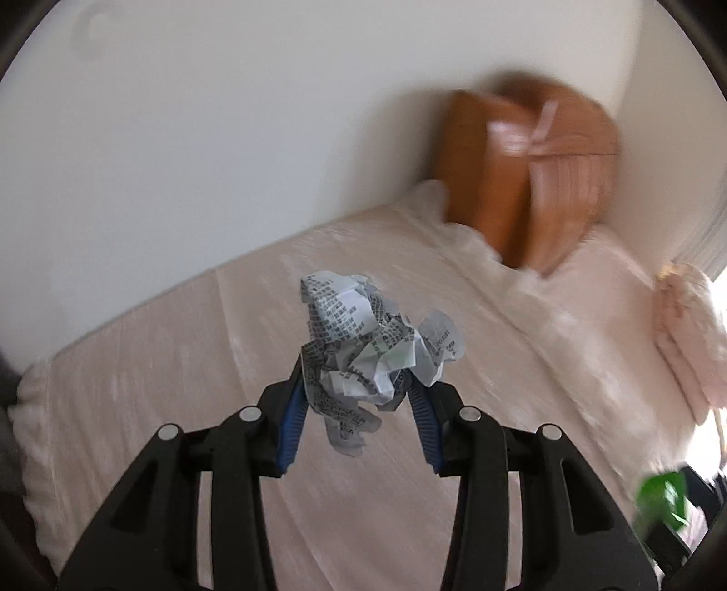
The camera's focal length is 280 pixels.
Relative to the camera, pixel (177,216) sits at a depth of 225 millimetres.
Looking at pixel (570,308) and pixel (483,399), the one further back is pixel (570,308).
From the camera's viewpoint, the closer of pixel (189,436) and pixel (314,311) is pixel (189,436).
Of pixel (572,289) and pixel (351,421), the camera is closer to pixel (351,421).
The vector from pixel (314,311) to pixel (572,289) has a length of 998 millimetres.
